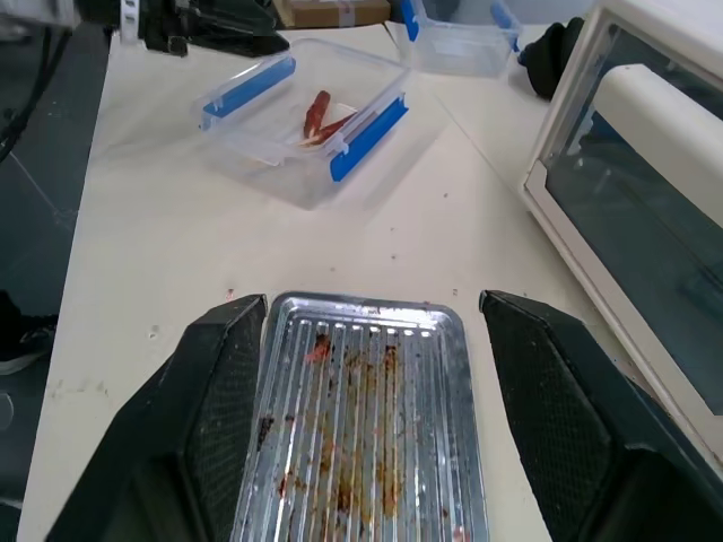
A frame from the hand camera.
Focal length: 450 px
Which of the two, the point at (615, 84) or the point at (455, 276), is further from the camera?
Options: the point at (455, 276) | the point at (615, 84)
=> the point at (455, 276)
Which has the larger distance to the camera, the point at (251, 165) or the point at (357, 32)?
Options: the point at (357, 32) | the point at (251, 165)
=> the point at (357, 32)
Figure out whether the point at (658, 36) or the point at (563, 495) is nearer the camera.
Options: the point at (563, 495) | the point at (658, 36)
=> the point at (563, 495)
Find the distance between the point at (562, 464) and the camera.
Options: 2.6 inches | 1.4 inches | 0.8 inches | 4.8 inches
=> 2.6 inches
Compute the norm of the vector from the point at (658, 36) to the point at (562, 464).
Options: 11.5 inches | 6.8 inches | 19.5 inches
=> 11.5 inches
